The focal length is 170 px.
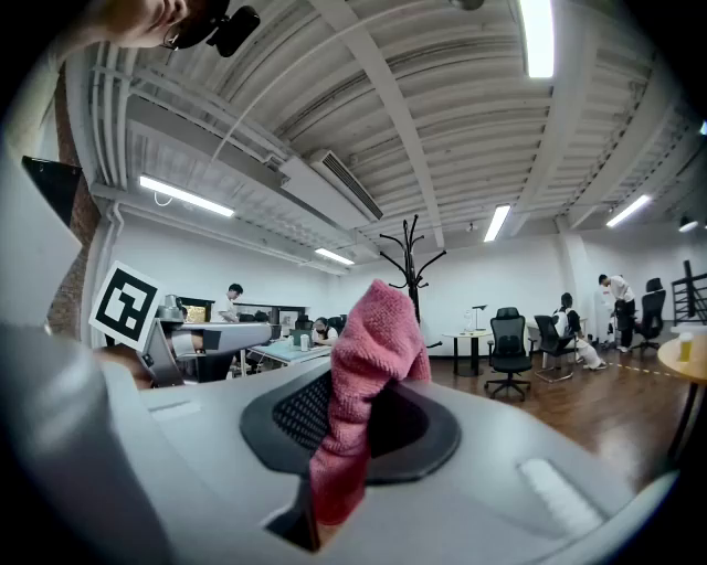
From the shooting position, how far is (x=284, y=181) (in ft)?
5.473

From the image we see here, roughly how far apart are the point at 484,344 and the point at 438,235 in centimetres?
257.8

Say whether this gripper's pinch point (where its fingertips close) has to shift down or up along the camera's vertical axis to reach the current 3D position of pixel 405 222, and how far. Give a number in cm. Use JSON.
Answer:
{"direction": "up", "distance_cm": 38.8}

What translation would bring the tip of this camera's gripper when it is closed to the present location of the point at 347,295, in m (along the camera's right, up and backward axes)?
(-0.213, -0.482, -4.898)

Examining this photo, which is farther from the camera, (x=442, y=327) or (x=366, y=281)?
(x=366, y=281)

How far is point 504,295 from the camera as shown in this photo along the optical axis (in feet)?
9.328

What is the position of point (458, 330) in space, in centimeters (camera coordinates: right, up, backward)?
(232.1, -118.2, -327.1)

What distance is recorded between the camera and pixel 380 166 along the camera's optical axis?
72.53 inches

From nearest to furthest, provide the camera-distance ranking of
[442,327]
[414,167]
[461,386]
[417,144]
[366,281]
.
[417,144]
[414,167]
[461,386]
[442,327]
[366,281]

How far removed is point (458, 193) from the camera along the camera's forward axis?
223.1 centimetres

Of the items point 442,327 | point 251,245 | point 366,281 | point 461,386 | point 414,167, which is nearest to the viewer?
point 414,167

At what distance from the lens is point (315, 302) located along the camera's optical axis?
501.9 centimetres

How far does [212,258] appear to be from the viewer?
2654 mm

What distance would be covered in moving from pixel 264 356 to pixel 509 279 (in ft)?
15.972

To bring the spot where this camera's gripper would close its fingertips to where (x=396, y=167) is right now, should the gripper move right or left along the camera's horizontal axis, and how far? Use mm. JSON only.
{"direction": "right", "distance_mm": 527}

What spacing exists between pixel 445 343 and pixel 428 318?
0.715 metres

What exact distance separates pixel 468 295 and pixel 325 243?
11.951 ft

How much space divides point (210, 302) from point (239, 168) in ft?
8.308

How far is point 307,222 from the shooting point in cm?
318.0

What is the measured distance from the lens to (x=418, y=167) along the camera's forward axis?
154.9 cm

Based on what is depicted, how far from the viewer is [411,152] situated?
137.1 cm

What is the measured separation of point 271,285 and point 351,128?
3585mm

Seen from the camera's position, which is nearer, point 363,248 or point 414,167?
point 414,167

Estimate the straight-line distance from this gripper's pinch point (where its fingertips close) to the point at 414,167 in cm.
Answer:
202.7

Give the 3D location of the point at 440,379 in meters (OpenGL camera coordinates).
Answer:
(1.432, -1.705, -2.363)

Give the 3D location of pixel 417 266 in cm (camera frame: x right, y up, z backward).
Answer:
(154.1, 27.4, -397.3)

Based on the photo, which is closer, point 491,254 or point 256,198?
point 256,198
